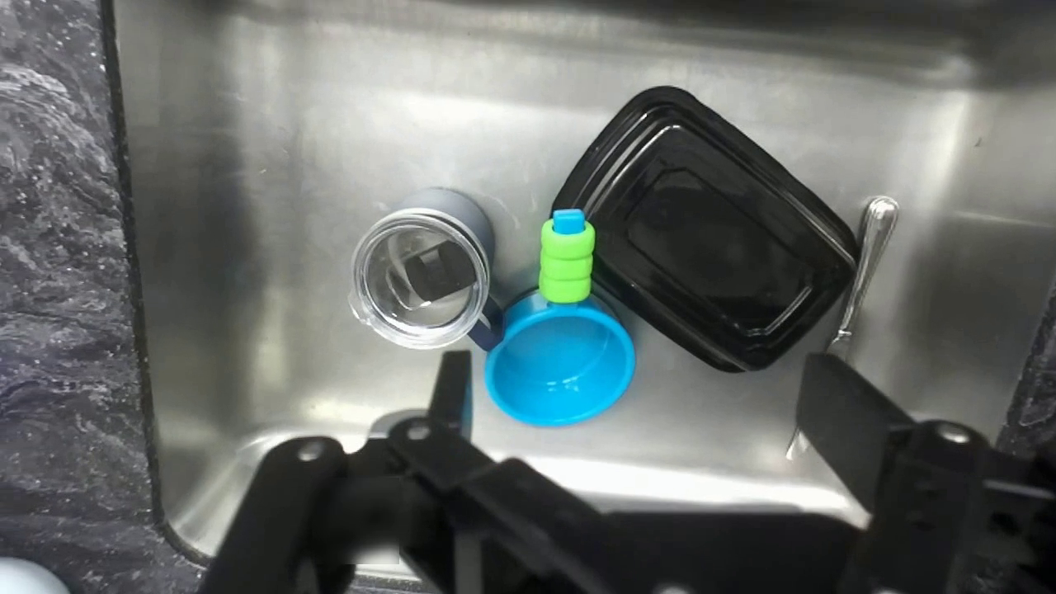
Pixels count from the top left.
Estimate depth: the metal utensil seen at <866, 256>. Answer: ~45.9 cm
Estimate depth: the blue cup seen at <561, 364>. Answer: ~51.7 cm
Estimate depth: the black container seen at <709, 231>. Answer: ~43.1 cm
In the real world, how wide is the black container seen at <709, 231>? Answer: ~14.5 cm
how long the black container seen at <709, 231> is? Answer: ~21.5 cm
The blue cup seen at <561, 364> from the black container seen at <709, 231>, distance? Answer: ~16.8 cm
